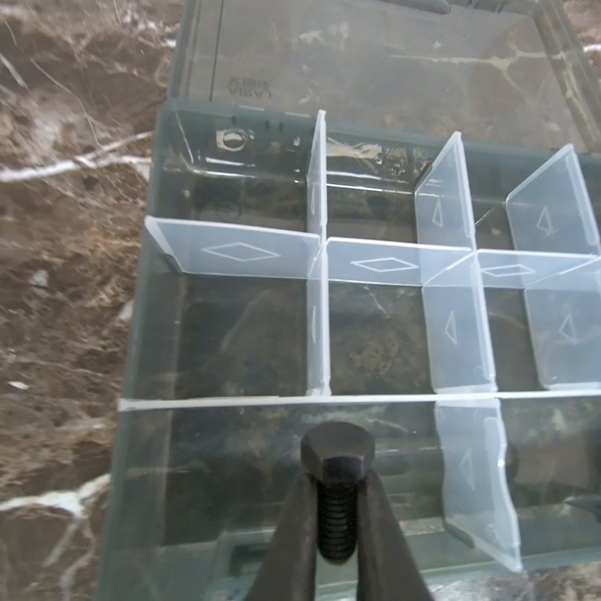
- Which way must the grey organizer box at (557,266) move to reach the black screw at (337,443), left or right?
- left
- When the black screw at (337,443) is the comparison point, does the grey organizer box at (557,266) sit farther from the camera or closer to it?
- farther
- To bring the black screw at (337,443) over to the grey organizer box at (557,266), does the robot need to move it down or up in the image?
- up
